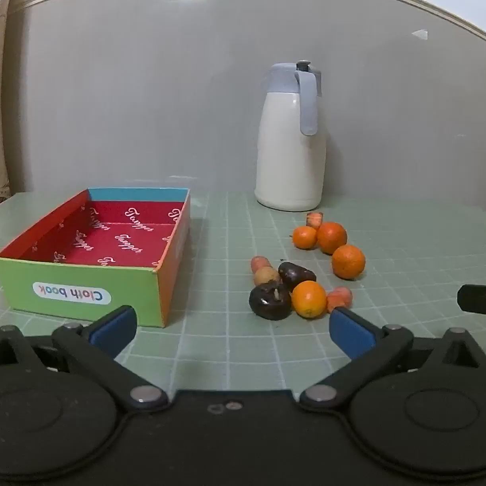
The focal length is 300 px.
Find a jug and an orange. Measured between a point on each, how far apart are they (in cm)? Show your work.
Jug: pixel (291, 140), depth ≈ 47.0 cm
Orange: pixel (309, 294), depth ≈ 25.0 cm
Offset in the image plane ≈ 21.4 cm
Depth offset = 47.0 - 25.0 = 22.0 cm
Total distance = sqrt(offset in the image plane^2 + depth offset^2) = sqrt(21.4^2 + 22.0^2) = 30.7 cm
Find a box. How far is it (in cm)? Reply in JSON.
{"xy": [107, 249], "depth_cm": 35.8}
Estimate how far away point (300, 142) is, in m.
0.470
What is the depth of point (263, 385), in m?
0.185
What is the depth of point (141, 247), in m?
0.369
